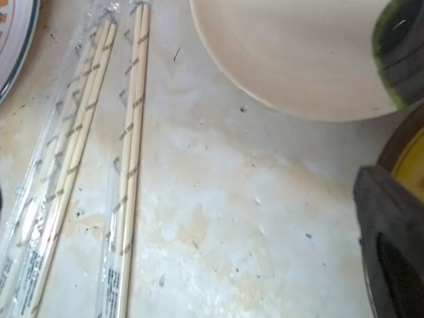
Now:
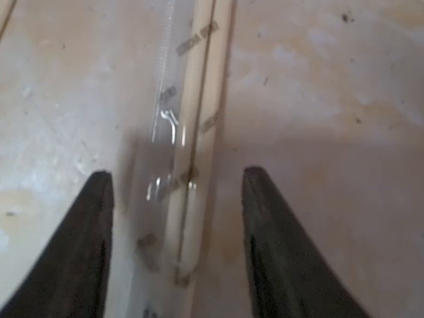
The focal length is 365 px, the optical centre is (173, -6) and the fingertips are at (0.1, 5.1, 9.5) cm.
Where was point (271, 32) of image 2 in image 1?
[207, 121]
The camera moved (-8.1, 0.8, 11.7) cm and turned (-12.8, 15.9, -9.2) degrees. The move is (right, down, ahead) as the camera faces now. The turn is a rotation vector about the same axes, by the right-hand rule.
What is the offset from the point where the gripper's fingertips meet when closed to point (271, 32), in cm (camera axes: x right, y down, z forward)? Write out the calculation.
Match in image 1: (207, 121)
Lens distortion: small
Corrected for the turn = (207, 121) rotated by (12.8, -15.9, 9.2) degrees = (92, 32)
Disparity in x = 92 - 271 = -179 px
Pixels from centre = 92 - 173 = -81 px
Depth = (focal length · move right - pixels from centre · move ahead) / disparity = (365 · (-8.1) - (-81) · 11.7) / (-179) = (-2956.5 - (-947.7)) / (-179) = -2008.8 / (-179) = 11.2 cm
Right of the camera = (x - centre x) · depth / focal length = (271 - 173) · 11.2 / 365 = 3.0 cm
Down from the camera = (y - centre y) · depth / focal length = (32 - (-6)) · 11.2 / 365 = 1.2 cm
Offset = (right, down, depth) - fingertips = (3.0, 1.2, 11.2) - (0.1, 5.1, 9.5) = (2.9, -3.9, 1.7) cm
Between the fingers? no
